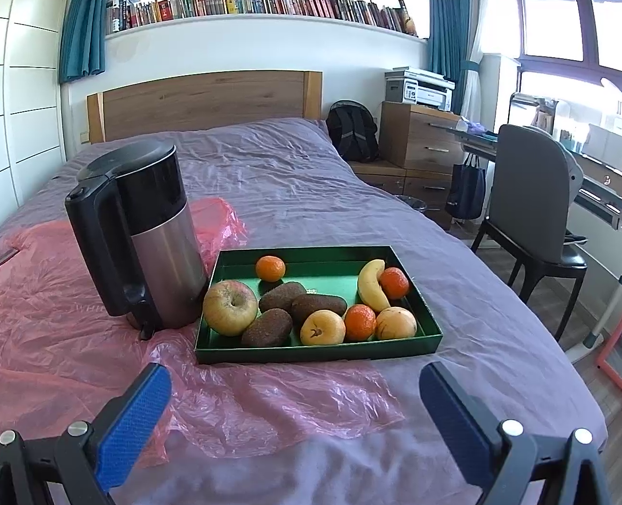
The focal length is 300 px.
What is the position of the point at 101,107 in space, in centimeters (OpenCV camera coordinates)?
(-132.5, -99.0, 140.9)

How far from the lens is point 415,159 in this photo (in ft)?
5.665

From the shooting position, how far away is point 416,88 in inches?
63.55

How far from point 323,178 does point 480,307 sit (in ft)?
2.328

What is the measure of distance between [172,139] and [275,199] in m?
0.997

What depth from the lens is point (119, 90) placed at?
140.9 cm

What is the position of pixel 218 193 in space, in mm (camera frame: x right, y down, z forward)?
(-266, -173, 821)

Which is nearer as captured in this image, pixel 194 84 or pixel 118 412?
pixel 118 412

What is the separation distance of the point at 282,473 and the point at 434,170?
1927mm

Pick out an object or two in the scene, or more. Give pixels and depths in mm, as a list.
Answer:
- bed (304, 182): 934 mm
- green tray (318, 356): 316 mm

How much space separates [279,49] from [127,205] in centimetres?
182.5

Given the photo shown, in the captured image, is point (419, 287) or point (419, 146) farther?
point (419, 146)

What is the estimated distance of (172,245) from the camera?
0.331 meters

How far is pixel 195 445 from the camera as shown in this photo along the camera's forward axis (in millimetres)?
204

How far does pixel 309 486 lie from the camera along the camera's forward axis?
18.5 cm

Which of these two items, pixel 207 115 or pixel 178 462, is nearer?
pixel 178 462

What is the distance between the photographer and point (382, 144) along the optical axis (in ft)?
6.377

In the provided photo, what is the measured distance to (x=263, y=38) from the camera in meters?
1.532
